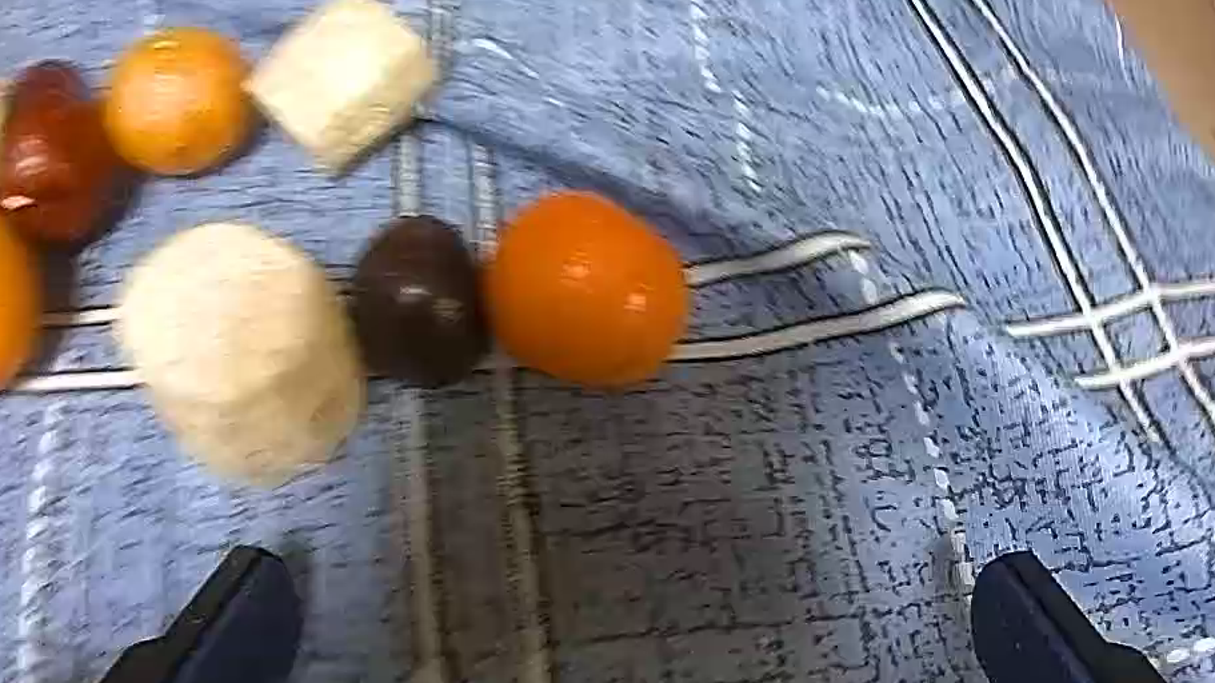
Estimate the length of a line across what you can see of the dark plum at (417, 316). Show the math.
Physical span ≈ 2.8 cm
Opposite edges: (402, 216), (429, 388)
Span in pixels = √((429 - 402)² + (388 - 216)²) = 174 px
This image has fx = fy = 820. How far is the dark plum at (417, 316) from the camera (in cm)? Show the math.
Distance from the camera = focal length × physical span / span in pixels = 820 × 2.8 / 174 = 13.2 cm
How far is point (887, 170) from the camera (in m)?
0.184
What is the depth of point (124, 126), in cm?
13.8
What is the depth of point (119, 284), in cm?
13.9
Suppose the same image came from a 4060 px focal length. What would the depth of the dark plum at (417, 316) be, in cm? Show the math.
Distance from the camera = focal length × physical span / span in pixels = 4060 × 2.8 / 174 = 65.3 cm
